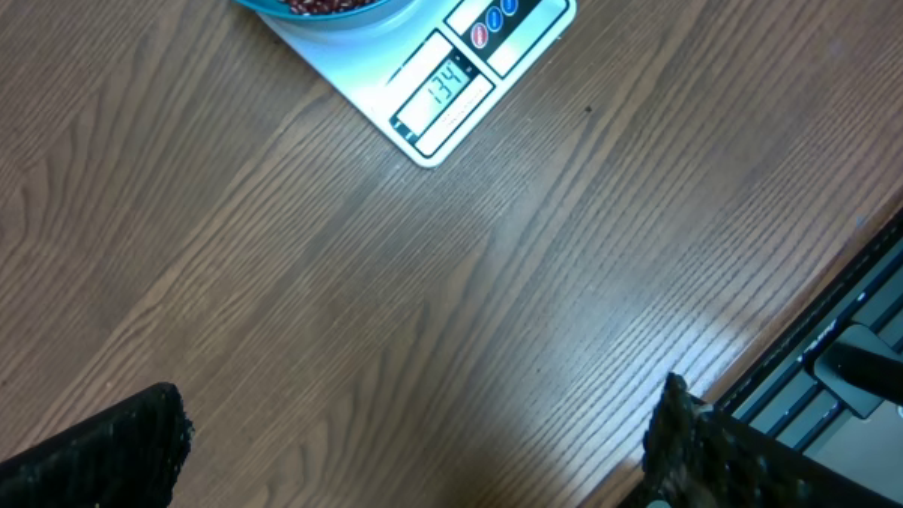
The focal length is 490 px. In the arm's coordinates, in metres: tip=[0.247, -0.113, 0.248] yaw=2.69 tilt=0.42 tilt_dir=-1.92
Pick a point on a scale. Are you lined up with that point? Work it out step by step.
Scale: pixel (425, 65)
Spot straight below the gripper: (440, 273)
Gap right in the image ≈ -0.011 m
Gap up in the image ≈ 0.141 m
Image right, in the arm's axes = (cos(yaw), sin(yaw)) = (cos(2.69), sin(2.69)) = (-0.900, 0.436)
Image up, in the arm's axes = (-sin(yaw), cos(yaw)) = (-0.436, -0.900)
Move = gap right × image right + gap up × image up = -0.011 × (-0.900, 0.436) + 0.141 × (-0.436, -0.900) = (-0.052, -0.132) m
New position = tip + move = (0.247, -0.113) + (-0.052, -0.132) = (0.195, -0.245) m
Length of the move = √((-0.052)² + (-0.132)²) = 0.142 m
Lined up (within 0.02 m)? 0.142 ≥ 0.02, so no
